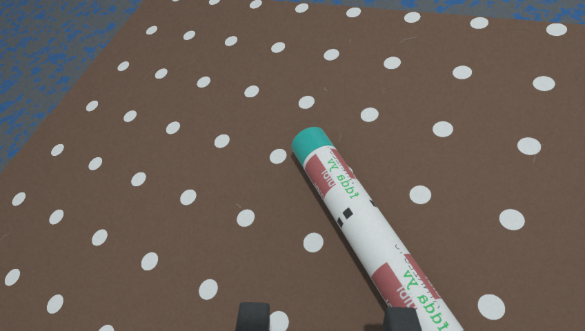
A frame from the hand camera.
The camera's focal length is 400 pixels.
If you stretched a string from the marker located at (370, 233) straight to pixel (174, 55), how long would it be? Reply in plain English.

Straight line: 0.193 meters.

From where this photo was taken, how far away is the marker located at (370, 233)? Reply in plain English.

About 0.156 meters.

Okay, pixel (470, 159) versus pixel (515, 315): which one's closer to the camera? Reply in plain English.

Closer: pixel (515, 315)

